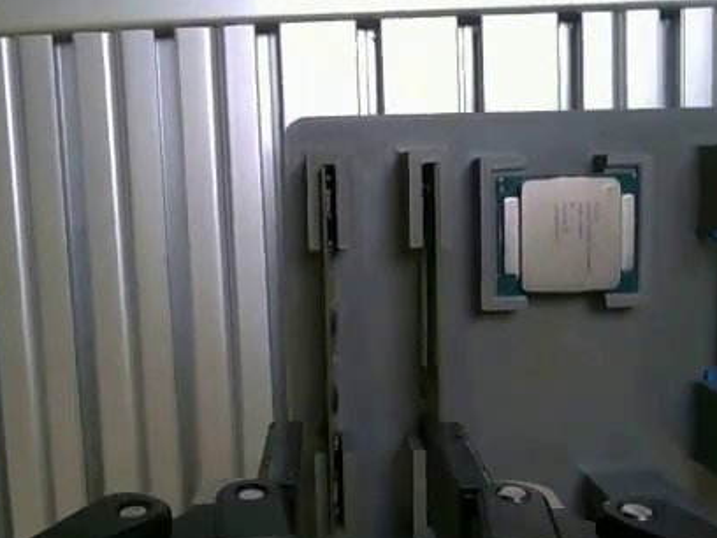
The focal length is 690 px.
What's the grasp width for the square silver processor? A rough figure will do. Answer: 4 cm
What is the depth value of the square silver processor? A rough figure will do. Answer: 26 cm
